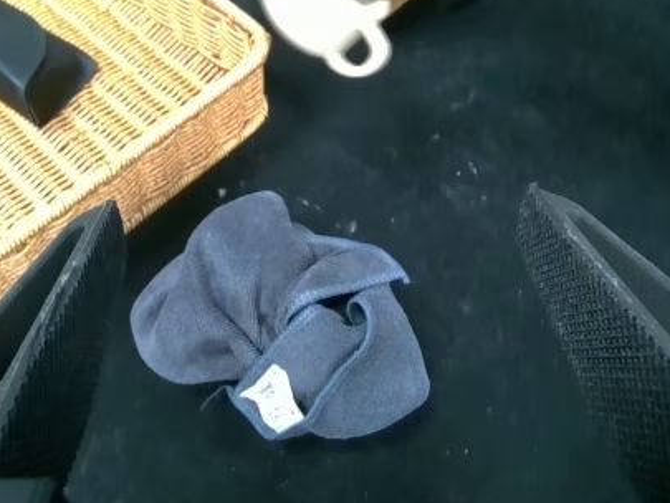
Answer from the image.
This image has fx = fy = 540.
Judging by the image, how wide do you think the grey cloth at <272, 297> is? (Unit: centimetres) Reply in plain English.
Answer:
14.9cm
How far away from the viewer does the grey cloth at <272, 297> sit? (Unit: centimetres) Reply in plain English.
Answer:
That's 27.1cm.
